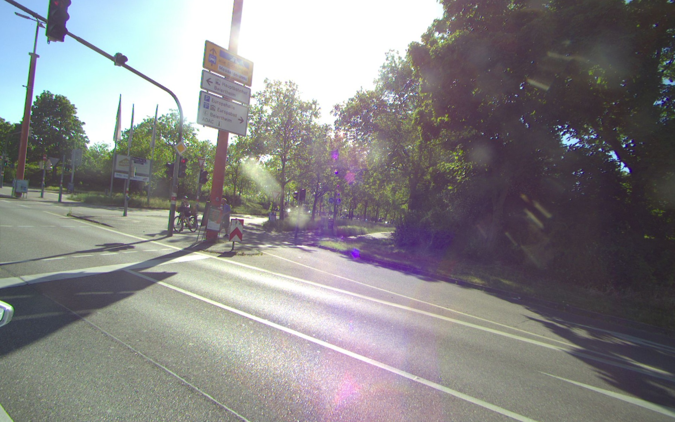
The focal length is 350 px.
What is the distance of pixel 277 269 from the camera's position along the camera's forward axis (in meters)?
9.42

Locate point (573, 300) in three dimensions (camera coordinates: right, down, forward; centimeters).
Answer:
(653, 215, 968)

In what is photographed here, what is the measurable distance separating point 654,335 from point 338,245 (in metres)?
12.2

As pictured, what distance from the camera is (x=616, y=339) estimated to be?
6.73 metres

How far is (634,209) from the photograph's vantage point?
44.4ft

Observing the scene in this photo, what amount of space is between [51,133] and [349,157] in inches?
1892

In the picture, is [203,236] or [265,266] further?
[203,236]

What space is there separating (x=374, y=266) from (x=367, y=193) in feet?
57.5

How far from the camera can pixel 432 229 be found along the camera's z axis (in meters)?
15.7

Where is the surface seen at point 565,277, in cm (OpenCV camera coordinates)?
(752, 184, 1154)

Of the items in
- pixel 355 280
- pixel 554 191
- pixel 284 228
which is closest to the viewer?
pixel 355 280

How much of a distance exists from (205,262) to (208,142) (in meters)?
73.8

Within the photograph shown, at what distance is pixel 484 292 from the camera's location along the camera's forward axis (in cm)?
1038

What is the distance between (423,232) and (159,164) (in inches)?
1344

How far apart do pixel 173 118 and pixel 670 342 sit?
1717 inches

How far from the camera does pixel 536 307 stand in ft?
29.7

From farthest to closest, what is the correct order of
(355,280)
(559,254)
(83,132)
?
1. (83,132)
2. (559,254)
3. (355,280)

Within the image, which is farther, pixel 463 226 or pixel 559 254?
pixel 463 226

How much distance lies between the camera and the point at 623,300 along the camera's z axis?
10.1m

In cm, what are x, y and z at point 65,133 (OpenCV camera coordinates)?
(-4212, -1295, 5343)

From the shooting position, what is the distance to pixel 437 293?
9.05 m

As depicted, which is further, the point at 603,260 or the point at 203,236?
the point at 203,236

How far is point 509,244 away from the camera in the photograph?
14261mm
